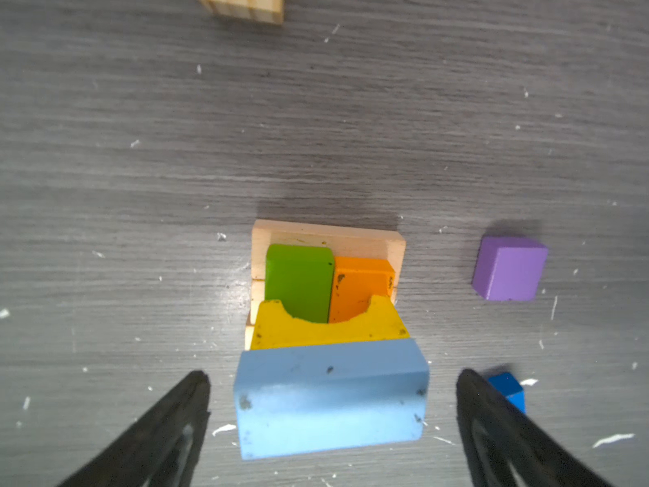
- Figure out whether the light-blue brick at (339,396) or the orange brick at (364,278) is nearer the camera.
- Looks like the light-blue brick.
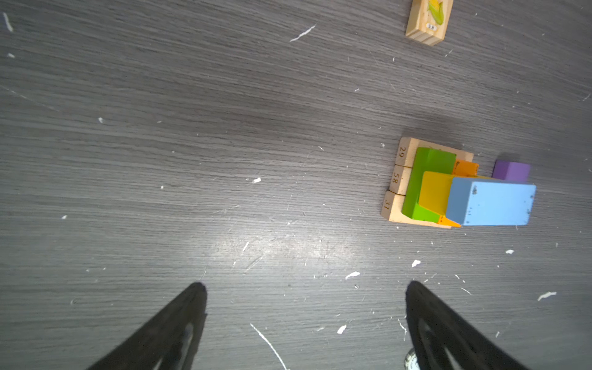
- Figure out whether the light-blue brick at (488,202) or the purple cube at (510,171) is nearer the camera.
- Looks like the light-blue brick.
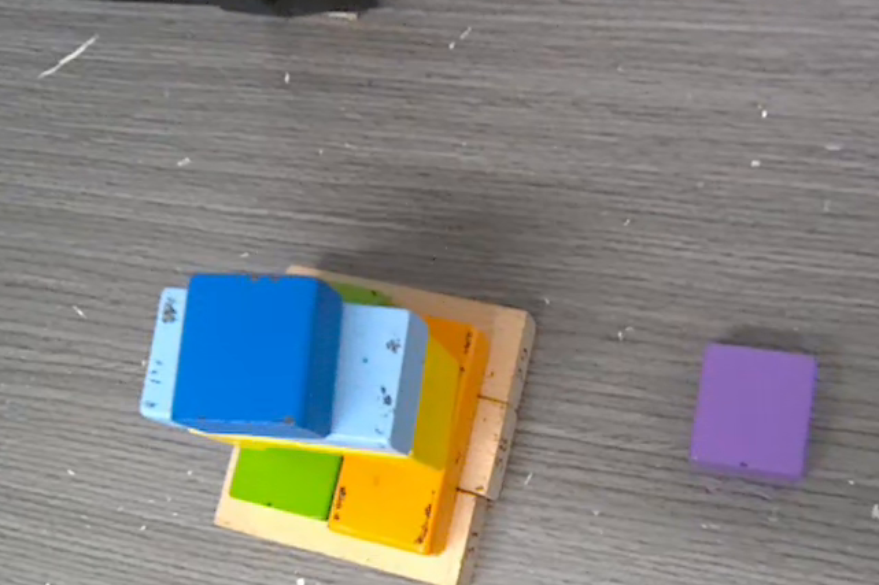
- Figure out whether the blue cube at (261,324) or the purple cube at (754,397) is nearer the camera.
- Looks like the blue cube.
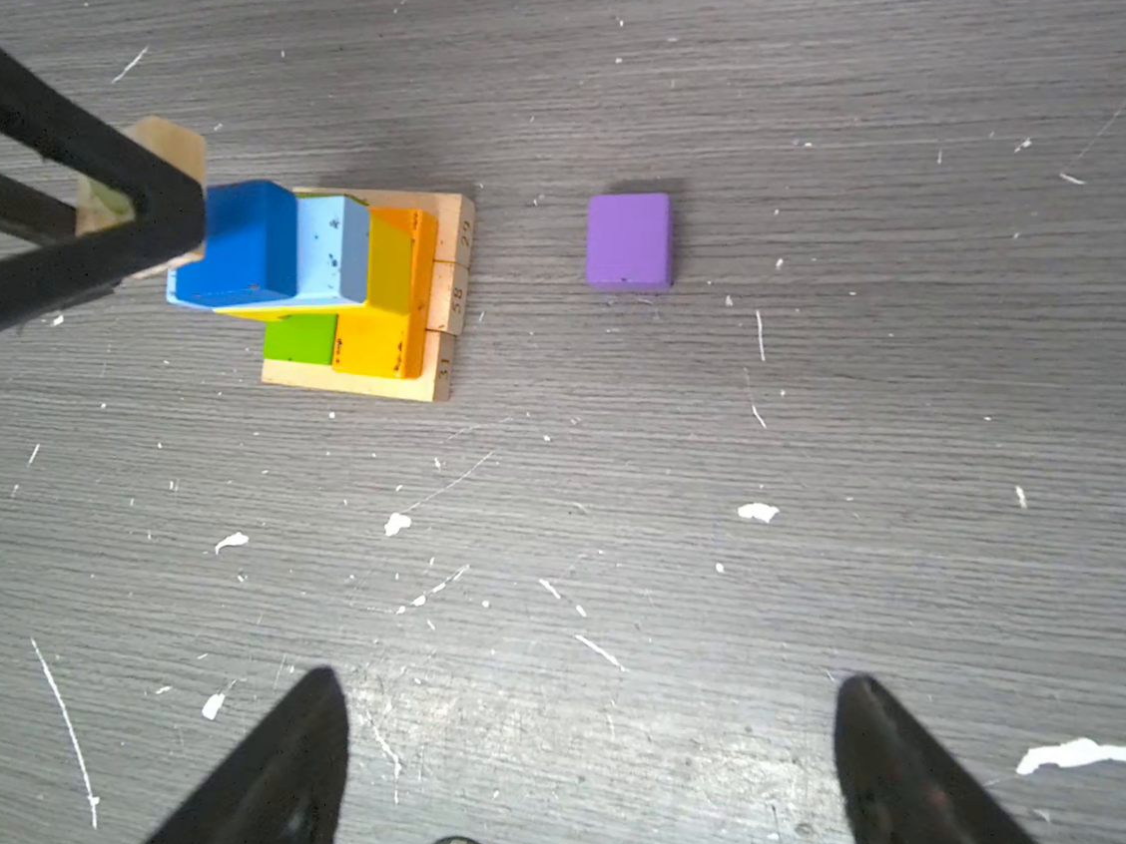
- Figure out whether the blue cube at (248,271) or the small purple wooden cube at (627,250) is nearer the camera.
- Looks like the blue cube.
